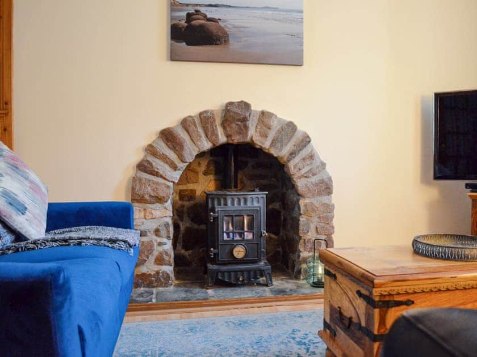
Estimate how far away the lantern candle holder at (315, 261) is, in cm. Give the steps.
Endpoints: (318, 237), (313, 287)
Real span: about 34.2 cm
Span in pixels = sqrt((318 - 313)^2 + (287 - 237)^2) = 50 px
Focal length: about 410 px
Distance from the camera = focal length * real span / span in pixels = 410 * 34.2 / 50 = 280.4 cm
